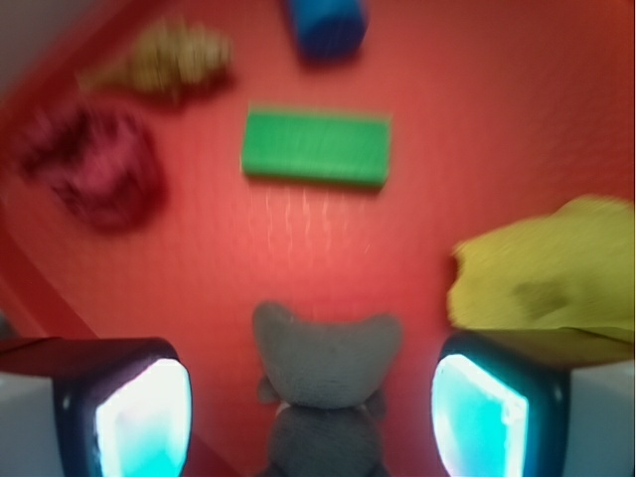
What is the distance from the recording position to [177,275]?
162 millimetres

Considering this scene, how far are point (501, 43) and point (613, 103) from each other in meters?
0.076

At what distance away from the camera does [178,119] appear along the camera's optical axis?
17.1 cm

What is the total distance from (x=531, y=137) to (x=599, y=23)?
0.107 metres

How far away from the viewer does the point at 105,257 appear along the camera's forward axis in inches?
6.44

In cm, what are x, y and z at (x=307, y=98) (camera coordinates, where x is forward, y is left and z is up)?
(17.1, -0.3, 7.6)

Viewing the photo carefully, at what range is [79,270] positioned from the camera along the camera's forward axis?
6.43 inches

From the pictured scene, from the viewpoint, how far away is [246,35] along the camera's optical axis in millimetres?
176

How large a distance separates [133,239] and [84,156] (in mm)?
45

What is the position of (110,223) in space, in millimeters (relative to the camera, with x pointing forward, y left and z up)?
(164, 98, 10)

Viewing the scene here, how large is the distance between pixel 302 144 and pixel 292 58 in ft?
0.183

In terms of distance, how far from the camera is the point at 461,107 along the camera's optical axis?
0.556 feet

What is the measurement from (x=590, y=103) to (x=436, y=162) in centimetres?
10.3

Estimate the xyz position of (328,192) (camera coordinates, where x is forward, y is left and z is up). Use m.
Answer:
(0.165, -0.013, 0.026)

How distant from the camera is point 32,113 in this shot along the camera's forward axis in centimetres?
17.3

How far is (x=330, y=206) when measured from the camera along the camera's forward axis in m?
0.164

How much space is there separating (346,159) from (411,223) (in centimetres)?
4.5

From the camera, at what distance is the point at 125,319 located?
0.160 metres
